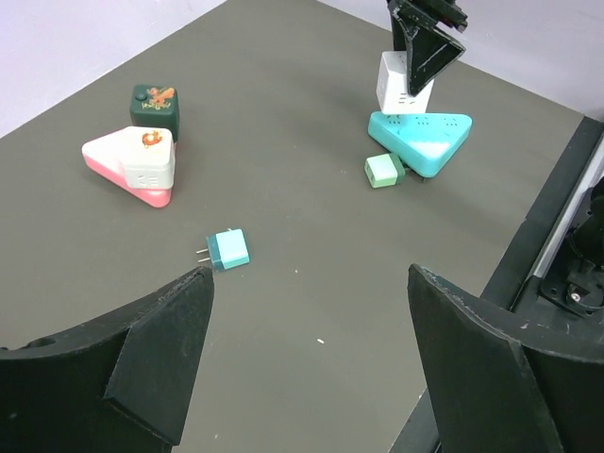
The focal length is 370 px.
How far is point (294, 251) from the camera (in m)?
0.472
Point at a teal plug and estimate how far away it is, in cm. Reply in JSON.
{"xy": [227, 249], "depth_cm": 44.4}
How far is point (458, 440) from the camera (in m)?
0.096
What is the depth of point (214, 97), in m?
0.619
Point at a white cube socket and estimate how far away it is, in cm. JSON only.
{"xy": [145, 155], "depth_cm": 43.7}
